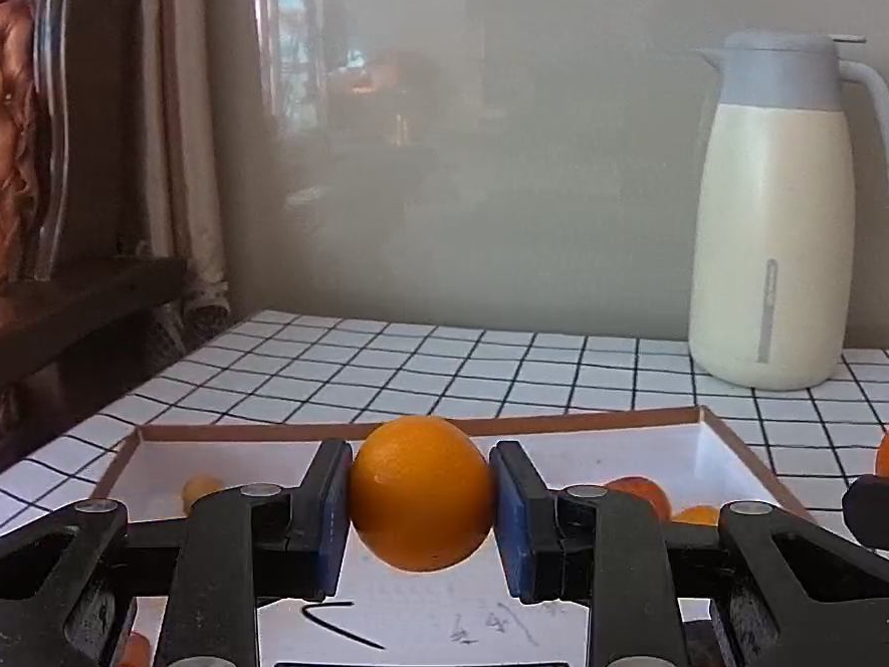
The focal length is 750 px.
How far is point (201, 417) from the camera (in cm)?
53.0
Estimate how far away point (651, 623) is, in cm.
6.9
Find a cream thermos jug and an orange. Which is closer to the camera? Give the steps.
Cream thermos jug: pixel (771, 266), depth ≈ 51.6 cm
Orange: pixel (420, 484), depth ≈ 13.3 cm
Comparison: 13.3 < 51.6
Answer: orange
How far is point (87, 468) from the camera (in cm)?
44.6
